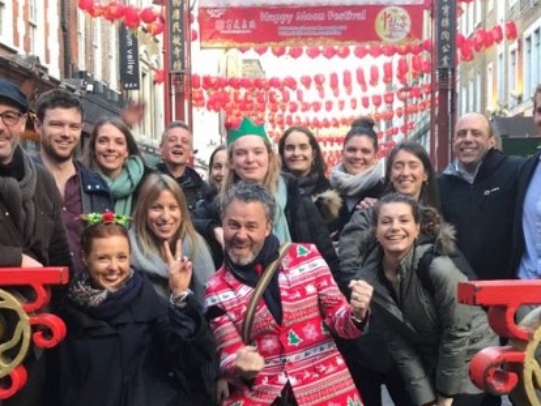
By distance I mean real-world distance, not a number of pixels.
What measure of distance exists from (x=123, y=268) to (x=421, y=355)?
132 centimetres

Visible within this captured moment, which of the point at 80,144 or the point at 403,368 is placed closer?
the point at 403,368

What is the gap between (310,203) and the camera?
13.8 ft

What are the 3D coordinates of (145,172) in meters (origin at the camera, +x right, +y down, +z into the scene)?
(-0.59, -0.14, 4.32)

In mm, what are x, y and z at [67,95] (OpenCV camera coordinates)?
(-915, -478, 4167)

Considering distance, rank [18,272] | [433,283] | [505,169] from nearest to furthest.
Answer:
[18,272] < [433,283] < [505,169]

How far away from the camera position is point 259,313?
3400 mm

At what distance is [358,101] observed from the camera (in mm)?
26257

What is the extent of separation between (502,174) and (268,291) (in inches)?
60.2

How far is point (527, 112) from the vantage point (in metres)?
26.0

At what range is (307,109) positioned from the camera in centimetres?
2751

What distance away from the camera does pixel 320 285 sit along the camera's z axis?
11.3 feet

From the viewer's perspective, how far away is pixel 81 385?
330 centimetres

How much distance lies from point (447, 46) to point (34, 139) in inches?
321

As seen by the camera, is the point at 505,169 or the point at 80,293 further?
the point at 505,169

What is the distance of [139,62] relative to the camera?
30103 mm

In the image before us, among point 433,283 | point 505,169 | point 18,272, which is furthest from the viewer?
point 505,169

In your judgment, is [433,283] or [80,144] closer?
[433,283]

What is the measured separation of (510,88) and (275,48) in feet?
48.7

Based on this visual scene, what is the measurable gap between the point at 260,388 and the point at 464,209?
1580 millimetres

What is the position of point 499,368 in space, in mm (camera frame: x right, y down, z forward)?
(699, 506, 2729)

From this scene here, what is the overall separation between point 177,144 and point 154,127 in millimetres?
30801

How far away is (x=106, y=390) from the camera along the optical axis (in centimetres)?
325
